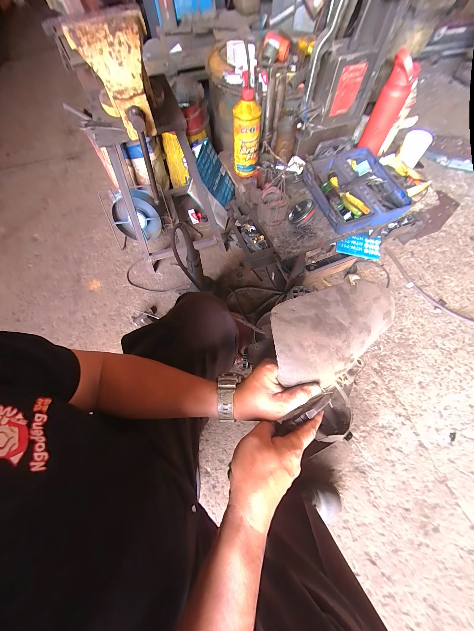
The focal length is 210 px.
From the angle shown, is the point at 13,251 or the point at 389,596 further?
the point at 13,251

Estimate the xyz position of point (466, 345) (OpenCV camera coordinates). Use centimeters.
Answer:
(90.1, 11.7, 82.9)

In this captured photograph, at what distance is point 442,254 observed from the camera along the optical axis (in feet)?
3.314

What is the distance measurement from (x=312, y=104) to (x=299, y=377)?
0.935 metres

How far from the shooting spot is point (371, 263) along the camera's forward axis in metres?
0.994

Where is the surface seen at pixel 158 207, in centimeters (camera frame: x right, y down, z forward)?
(-41.6, -57.1, 112.0)

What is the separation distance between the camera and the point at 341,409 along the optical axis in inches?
26.88

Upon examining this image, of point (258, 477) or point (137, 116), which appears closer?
point (258, 477)

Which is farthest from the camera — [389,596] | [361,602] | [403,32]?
[403,32]

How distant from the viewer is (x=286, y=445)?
25.5 centimetres

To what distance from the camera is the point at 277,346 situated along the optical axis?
29.2cm

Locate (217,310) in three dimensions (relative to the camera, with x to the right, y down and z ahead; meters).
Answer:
(-0.038, -0.009, 0.411)

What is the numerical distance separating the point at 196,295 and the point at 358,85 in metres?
0.896

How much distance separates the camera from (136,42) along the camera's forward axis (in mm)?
392

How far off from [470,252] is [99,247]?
5.936 ft

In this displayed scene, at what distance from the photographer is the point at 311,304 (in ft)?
1.088

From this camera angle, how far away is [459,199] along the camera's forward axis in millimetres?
1156

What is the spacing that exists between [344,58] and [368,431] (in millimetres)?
1149

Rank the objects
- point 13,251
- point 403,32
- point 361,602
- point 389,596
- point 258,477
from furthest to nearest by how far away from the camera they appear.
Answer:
point 13,251 → point 403,32 → point 389,596 → point 361,602 → point 258,477

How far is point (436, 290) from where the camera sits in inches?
36.86

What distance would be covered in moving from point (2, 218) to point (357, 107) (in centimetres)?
188.3

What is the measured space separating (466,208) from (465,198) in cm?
8.6

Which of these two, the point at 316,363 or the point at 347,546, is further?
the point at 347,546
